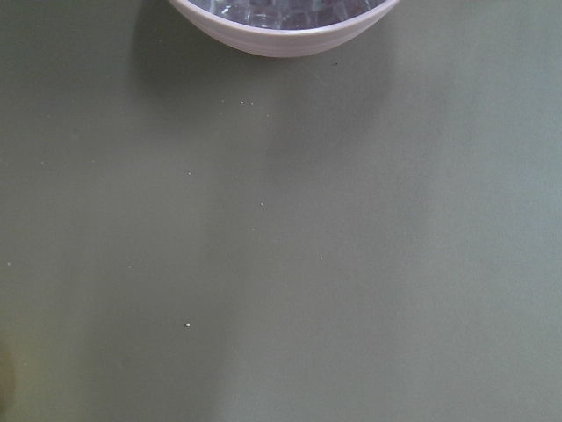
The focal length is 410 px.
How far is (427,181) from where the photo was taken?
314 millimetres

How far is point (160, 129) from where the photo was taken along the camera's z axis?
31.2 centimetres

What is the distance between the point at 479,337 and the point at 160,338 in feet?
0.779

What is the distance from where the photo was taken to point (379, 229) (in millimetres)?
309

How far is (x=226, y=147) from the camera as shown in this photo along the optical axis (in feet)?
1.023

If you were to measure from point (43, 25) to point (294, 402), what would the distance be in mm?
345

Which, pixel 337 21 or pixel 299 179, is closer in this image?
pixel 337 21

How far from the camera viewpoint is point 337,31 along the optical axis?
8.86 inches

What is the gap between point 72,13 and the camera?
31.8 centimetres

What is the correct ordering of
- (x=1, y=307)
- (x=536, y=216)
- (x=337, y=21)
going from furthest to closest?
(x=536, y=216)
(x=1, y=307)
(x=337, y=21)

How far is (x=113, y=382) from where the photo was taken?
292 mm

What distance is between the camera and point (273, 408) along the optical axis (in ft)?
0.964

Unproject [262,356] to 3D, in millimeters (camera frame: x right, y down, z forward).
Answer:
(-14, 107, 297)

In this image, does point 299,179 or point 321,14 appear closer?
point 321,14

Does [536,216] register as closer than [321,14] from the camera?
No

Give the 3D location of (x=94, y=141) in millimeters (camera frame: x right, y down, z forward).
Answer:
(-143, -51, 309)

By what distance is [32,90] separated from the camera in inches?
12.23

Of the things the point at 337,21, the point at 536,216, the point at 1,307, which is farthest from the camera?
the point at 536,216

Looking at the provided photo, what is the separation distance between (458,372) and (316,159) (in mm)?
191

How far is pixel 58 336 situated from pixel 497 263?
0.331 meters

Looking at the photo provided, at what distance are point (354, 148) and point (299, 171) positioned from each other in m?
0.046

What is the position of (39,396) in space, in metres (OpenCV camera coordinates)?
(-0.173, 0.134, 0.289)

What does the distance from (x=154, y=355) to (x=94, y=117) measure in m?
0.184
